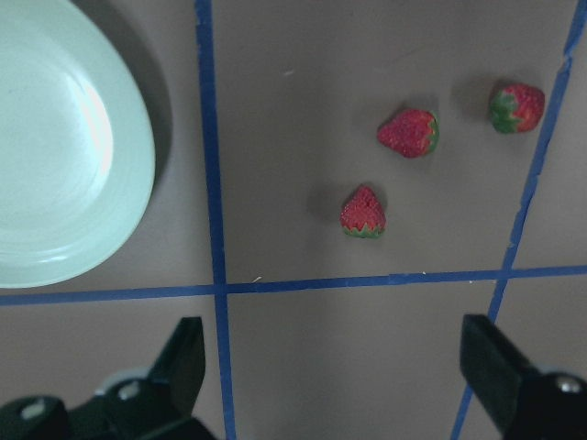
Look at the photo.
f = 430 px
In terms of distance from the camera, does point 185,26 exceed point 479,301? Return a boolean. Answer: false
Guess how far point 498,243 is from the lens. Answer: about 34.6 cm
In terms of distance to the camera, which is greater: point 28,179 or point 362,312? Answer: point 362,312
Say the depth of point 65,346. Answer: about 34.6 cm
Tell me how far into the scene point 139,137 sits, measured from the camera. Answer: about 25.9 cm
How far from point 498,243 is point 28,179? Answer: about 34.4 cm
